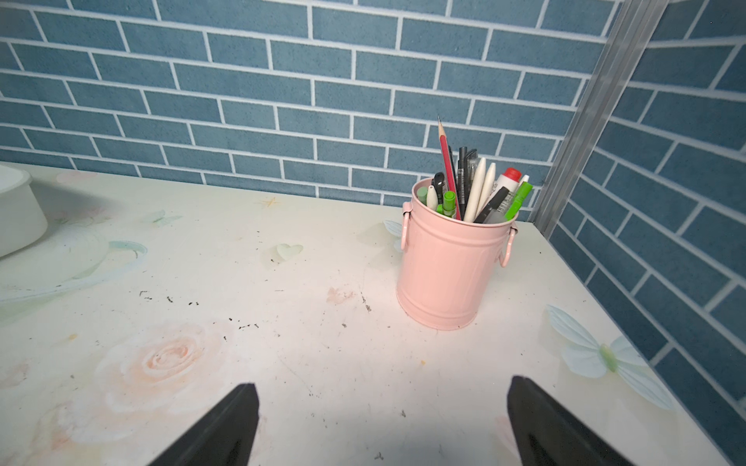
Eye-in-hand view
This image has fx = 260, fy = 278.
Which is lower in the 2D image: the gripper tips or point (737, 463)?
Point (737, 463) is lower in the 2D image.

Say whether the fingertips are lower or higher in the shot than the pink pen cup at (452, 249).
In the shot, the fingertips appear lower than the pink pen cup at (452, 249).

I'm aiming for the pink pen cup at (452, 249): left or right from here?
Going by the photo, right.

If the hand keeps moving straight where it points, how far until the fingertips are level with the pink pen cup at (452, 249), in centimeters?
Around 13.6 cm forward.

